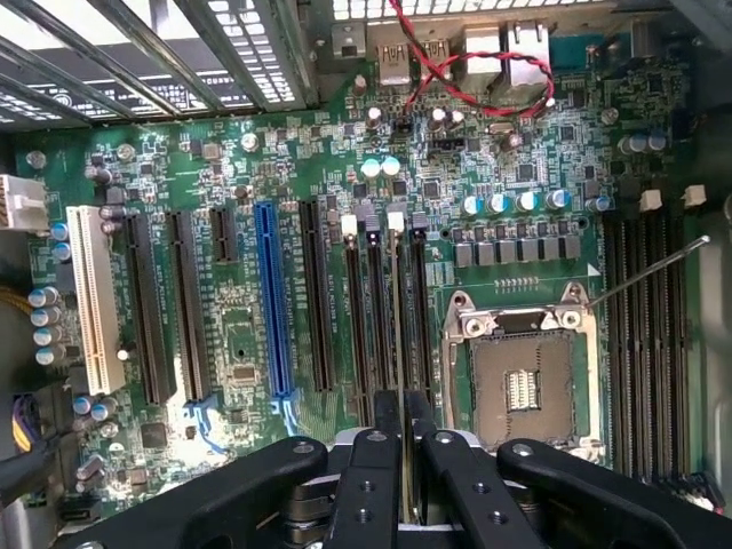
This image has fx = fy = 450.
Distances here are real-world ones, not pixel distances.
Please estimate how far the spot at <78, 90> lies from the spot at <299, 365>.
14.7 centimeters.
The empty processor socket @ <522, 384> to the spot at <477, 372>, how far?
2.3 centimeters.
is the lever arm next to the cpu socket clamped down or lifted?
It's lifted, sticking out away from the socket.
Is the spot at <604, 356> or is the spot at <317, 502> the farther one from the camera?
The spot at <604, 356>.
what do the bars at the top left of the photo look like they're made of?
They look like they're made of bare metal.
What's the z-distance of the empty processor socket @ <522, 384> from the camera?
22.1 centimeters.
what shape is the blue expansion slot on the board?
Long, narrow and straight
